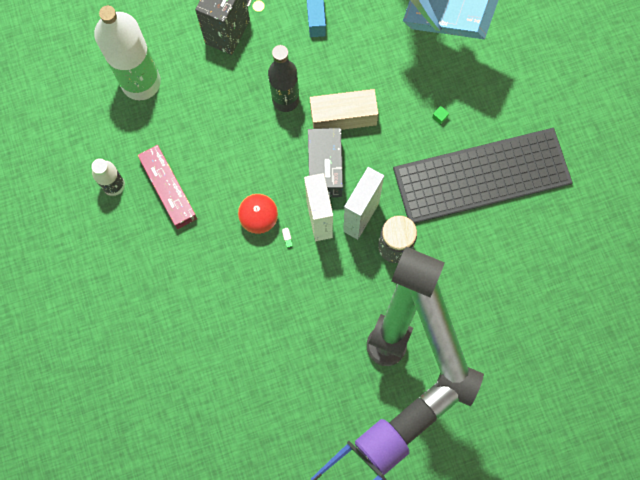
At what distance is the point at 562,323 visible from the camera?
6.125 ft

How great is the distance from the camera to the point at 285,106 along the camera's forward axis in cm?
195.7

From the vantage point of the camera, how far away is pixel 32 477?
5.917ft

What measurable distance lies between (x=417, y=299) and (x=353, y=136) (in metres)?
0.62

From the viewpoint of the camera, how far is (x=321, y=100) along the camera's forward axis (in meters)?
1.93

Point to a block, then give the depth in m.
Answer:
(344, 110), 1.919 m

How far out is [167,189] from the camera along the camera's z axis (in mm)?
1911

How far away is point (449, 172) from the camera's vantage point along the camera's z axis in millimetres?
1932

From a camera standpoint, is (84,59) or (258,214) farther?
(84,59)

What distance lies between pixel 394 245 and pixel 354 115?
0.31 m

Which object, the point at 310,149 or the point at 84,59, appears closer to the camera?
the point at 310,149

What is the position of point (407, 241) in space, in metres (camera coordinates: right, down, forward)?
(0.171, 0.003, 1.784)

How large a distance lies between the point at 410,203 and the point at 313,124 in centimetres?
26.4

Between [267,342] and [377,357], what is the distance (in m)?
0.23

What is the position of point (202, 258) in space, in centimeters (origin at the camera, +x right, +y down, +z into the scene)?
(-24.6, 3.9, 190.9)

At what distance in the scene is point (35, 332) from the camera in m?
1.88

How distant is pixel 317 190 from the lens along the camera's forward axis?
5.782 ft
